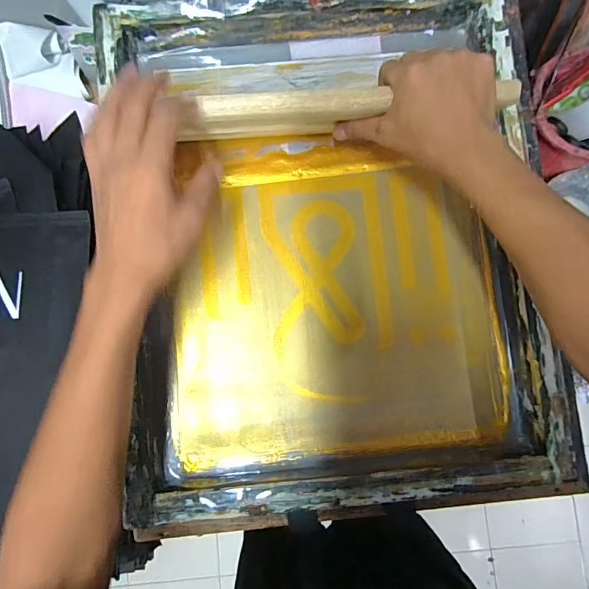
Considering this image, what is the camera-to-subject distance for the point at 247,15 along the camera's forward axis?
0.46m

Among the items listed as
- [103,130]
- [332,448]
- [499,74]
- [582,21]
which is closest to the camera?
[103,130]

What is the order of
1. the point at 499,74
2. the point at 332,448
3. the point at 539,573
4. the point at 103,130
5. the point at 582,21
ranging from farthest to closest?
1. the point at 539,573
2. the point at 582,21
3. the point at 499,74
4. the point at 332,448
5. the point at 103,130

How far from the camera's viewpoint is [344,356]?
437mm

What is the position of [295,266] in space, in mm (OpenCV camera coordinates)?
(0, -30, 448)

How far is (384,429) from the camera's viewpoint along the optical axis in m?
0.42

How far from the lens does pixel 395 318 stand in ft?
1.45

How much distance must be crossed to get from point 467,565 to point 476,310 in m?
1.22

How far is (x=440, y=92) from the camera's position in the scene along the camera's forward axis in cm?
33.5

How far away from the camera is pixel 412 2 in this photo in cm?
47.0

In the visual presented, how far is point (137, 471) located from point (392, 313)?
1.035 ft

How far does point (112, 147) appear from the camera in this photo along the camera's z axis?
288 millimetres

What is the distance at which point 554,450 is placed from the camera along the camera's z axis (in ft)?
1.27

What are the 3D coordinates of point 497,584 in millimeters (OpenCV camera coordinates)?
(652, 939, 1206)

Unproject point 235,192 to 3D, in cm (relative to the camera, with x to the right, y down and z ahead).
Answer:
(-6.9, -11.6, 45.7)

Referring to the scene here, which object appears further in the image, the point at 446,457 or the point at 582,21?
the point at 582,21

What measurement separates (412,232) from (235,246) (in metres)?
0.21

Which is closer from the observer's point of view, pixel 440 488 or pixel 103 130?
pixel 103 130

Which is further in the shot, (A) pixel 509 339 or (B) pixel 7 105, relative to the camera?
(B) pixel 7 105

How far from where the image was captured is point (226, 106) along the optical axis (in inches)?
13.96

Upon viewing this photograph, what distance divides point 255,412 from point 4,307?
33.5 centimetres

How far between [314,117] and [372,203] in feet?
0.43

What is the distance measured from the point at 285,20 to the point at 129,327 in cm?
39.2
